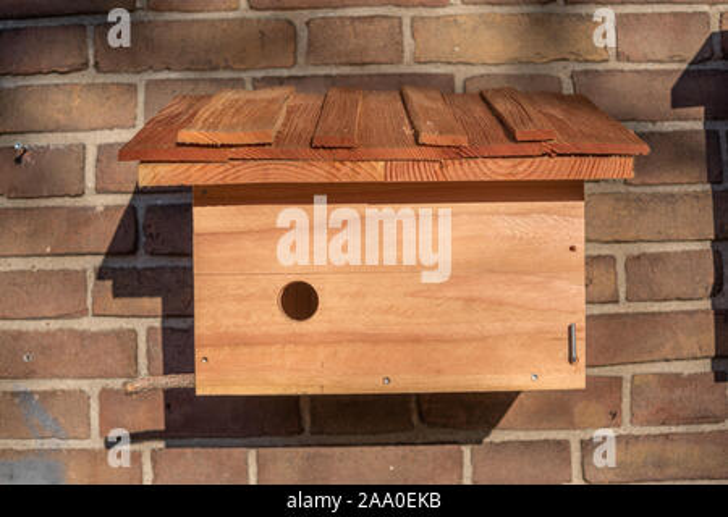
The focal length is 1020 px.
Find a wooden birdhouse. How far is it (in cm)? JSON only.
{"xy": [387, 238], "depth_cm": 88.5}
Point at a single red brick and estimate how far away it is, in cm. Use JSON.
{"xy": [361, 466], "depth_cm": 109.9}
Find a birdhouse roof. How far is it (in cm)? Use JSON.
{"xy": [387, 136], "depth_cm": 85.9}
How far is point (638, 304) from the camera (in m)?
1.082
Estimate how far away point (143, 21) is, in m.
1.079
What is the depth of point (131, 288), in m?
1.086
